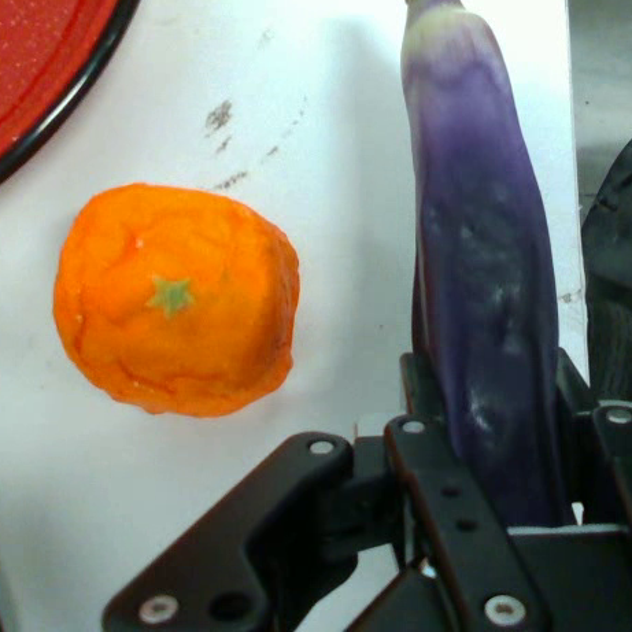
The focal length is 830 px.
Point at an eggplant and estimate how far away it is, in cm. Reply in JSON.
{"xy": [484, 289], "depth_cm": 17.3}
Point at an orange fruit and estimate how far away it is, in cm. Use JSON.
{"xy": [177, 288], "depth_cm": 19.0}
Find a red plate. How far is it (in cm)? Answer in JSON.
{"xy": [13, 48], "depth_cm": 25.1}
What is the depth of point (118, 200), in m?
0.200
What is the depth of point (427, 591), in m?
0.107
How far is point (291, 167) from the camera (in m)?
0.255
